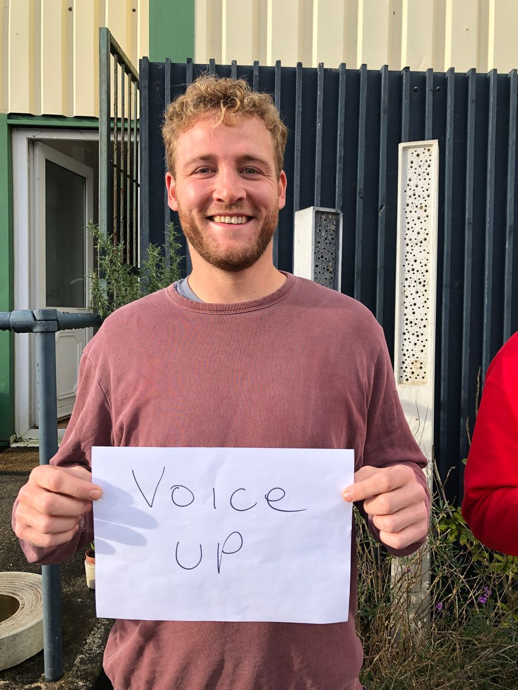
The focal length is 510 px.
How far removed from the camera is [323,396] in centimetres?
114

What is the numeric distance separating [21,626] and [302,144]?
333 centimetres

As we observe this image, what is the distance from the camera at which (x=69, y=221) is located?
598 centimetres

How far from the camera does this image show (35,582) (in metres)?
2.64

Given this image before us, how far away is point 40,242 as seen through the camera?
17.6 ft

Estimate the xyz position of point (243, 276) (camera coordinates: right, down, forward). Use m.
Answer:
(-0.04, -0.16, 1.22)

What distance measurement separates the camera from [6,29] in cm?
493

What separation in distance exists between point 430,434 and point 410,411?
164mm

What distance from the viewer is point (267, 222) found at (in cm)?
126

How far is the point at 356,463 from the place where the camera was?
1214 millimetres

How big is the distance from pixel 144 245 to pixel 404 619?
272 centimetres

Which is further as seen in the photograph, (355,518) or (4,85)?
(4,85)

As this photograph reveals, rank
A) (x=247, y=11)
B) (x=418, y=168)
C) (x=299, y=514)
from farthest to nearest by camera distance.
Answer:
1. (x=247, y=11)
2. (x=418, y=168)
3. (x=299, y=514)

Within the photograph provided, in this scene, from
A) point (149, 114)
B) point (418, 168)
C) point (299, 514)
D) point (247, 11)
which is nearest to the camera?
point (299, 514)

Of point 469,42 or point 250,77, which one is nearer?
point 250,77

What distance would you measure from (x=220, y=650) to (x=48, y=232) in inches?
212

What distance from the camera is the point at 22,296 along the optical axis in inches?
207

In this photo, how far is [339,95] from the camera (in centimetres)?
365

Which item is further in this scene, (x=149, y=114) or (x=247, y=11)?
(x=247, y=11)

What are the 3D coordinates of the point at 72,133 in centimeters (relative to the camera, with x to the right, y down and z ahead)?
(-191, -216, 523)

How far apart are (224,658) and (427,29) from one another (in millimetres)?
5231

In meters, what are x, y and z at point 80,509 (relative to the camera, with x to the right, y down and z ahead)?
(-0.36, 0.33, 1.03)

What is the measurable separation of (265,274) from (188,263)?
7.97 ft
